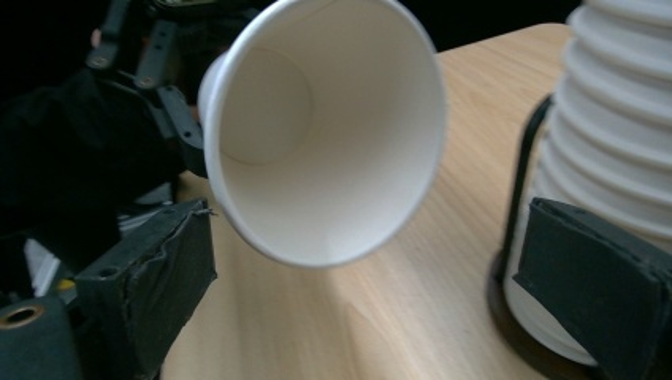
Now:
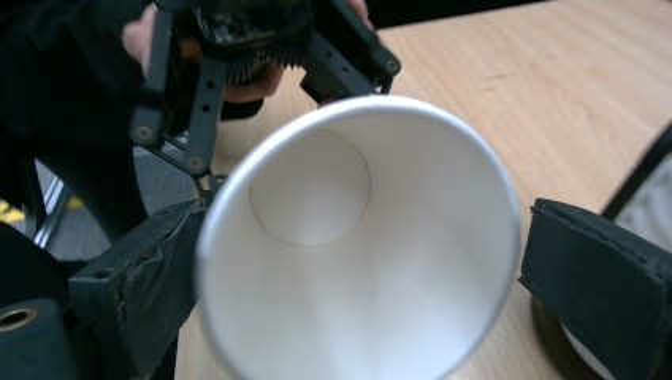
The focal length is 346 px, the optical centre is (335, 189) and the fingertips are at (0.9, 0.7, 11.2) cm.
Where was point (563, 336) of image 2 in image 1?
[513, 319]
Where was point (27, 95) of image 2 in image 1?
[17, 169]
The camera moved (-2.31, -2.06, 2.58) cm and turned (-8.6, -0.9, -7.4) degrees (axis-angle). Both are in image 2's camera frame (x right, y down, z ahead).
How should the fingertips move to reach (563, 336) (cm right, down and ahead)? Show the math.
Same point in image 1: (513, 319)
Lens distortion: small
With the camera's turn undone = (513, 319) rotated by (8.6, 0.9, 7.4) degrees = (497, 284)
Disparity in x = 497 - 563 = -66 px
Pixels from centre = 497 - 335 = 162 px
Depth = (focal length * move right - pixels from centre * move ahead) / disparity = (346 * (-2.31) - 162 * 2.58) / (-66) = (-799.26 - 417.96) / (-66) = -1217.22 / (-66) = 18.4 cm
Right of the camera ≈ 12.2 cm
Down from the camera ≈ 8.0 cm
Offset = (right, down, depth) - fingertips = (12.2, 8.0, 18.4) - (0.9, 0.7, 11.2) = (11.3, 7.3, 7.2) cm
Between the fingers? no
